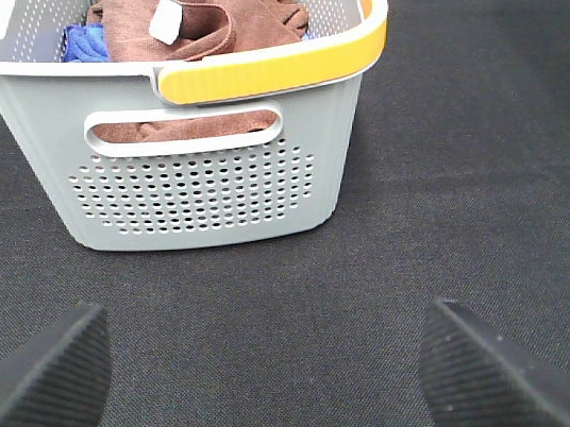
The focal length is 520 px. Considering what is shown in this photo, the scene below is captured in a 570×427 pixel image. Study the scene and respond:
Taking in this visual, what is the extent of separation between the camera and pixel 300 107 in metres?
0.324

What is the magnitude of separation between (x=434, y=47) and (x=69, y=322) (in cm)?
59.3

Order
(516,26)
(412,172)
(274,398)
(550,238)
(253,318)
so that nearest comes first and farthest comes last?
(274,398) → (253,318) → (550,238) → (412,172) → (516,26)

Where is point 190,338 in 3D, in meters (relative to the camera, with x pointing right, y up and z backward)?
(-0.068, -0.090, -0.379)

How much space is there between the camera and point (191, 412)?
34.6 centimetres

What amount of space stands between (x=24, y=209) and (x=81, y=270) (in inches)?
3.53

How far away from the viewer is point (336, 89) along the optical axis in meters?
0.321

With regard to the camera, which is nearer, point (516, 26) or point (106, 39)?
point (106, 39)

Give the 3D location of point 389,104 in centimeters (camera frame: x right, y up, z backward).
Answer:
(10.8, 11.3, -54.7)

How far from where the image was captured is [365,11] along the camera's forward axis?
338mm

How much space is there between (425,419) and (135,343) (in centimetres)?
20.3

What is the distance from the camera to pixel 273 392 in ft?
1.165

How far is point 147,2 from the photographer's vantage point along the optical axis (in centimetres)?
49.7

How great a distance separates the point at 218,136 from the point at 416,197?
0.647ft

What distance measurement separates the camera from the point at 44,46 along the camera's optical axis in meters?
0.442

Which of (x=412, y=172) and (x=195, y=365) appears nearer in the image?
(x=195, y=365)

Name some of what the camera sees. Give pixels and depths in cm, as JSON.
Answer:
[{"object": "towel", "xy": [224, 29], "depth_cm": 43.2}, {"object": "grey basket", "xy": [203, 193], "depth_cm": 37.0}]

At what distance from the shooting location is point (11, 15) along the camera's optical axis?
0.378 meters
